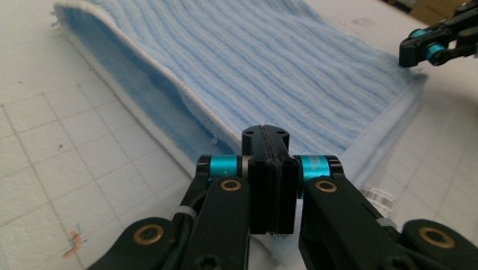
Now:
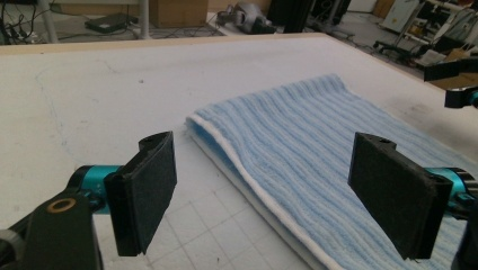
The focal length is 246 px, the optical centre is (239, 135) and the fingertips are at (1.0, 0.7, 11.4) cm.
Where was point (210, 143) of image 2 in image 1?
[85, 35]
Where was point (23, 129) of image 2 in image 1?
out of view
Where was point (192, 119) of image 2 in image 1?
[65, 6]
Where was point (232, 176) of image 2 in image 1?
[103, 69]
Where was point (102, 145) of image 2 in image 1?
out of view
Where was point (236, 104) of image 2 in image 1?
out of view
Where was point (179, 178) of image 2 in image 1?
[37, 69]
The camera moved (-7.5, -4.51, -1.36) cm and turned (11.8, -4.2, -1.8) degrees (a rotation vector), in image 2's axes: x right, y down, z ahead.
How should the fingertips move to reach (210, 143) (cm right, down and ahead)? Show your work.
Same point in image 1: (85, 35)
Lens distortion: small
Without the rotation = (85, 35) rotated by (-11.8, 4.2, 1.8) degrees = (119, 89)
Disparity in x = 119 - 210 = -91 px
Pixels from centre = 119 - 239 = -120 px
Depth = (focal length * move right - pixels from centre * move ahead) / disparity = (246 * (-7.5) - (-120) * (-1.36)) / (-91) = (-1845 - 163.2) / (-91) = -2008.2 / (-91) = 22.1 cm
Right of the camera = (x - centre x) * depth / focal length = (210 - 239) * 22.1 / 246 = -2.6 cm
Down from the camera = (y - centre y) * depth / focal length = (143 - 135) * 22.1 / 246 = 0.7 cm
From the fingertips = (right, down, depth) - fingertips = (-2.6, 0.7, 22.1) - (1.0, 0.7, 11.4) = (-3.6, 0.0, 10.7) cm
Between the fingers? no
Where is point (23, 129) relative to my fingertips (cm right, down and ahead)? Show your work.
Same point in image 1: out of view, so can't triangulate
Estimated depth ≈ 19.3 cm
Right of the camera ≈ -17.2 cm
Down from the camera ≈ -0.4 cm
From the fingertips = (right, down, depth) - fingertips = (-17.2, -0.4, 19.3) - (1.0, 0.7, 11.4) = (-18.2, -1.1, 7.9) cm
Between the fingers? no
